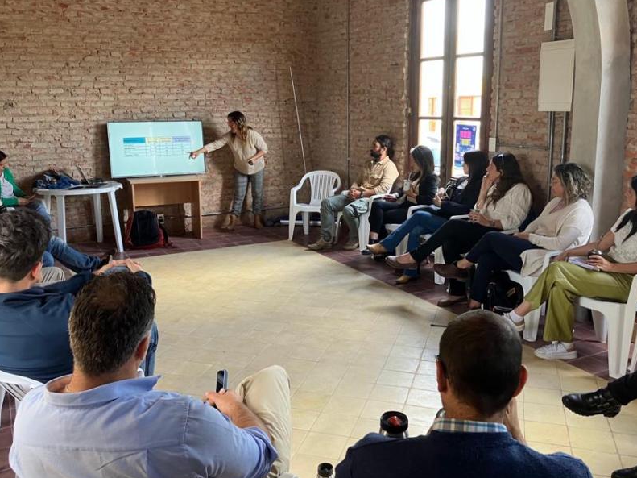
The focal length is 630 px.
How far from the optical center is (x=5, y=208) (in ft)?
20.0

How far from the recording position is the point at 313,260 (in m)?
6.67

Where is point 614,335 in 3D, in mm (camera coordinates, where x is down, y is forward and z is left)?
(581, 3791, -1779)

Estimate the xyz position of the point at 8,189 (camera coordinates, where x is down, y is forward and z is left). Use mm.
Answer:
(-514, 6625, 3236)

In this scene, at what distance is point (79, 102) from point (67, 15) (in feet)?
3.28

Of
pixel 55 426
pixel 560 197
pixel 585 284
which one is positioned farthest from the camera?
pixel 560 197

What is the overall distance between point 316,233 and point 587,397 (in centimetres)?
527

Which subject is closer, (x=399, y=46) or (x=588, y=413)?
(x=588, y=413)

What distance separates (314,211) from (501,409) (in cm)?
638

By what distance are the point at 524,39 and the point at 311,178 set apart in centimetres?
364

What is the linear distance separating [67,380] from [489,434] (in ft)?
3.57

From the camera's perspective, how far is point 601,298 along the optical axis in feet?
12.7

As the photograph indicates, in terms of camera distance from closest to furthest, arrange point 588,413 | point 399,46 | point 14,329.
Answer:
point 14,329 < point 588,413 < point 399,46

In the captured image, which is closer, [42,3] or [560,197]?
[560,197]

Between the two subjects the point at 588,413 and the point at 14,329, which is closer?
the point at 14,329

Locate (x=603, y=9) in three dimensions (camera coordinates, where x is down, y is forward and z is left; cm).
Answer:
(-160, 437, -199)

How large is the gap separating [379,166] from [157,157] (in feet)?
9.40

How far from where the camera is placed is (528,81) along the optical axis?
5.41 m

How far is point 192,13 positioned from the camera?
8.00 meters

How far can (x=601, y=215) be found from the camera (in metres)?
4.71

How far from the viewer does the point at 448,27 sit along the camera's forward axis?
647cm

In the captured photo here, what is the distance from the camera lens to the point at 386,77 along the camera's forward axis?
745cm

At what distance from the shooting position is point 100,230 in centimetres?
783
